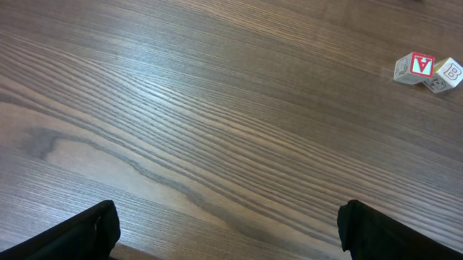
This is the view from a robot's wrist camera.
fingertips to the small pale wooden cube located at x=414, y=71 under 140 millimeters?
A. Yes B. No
B
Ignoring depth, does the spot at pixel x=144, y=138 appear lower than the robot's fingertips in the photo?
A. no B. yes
A
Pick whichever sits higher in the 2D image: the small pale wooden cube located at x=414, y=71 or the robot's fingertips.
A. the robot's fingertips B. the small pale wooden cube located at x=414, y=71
B
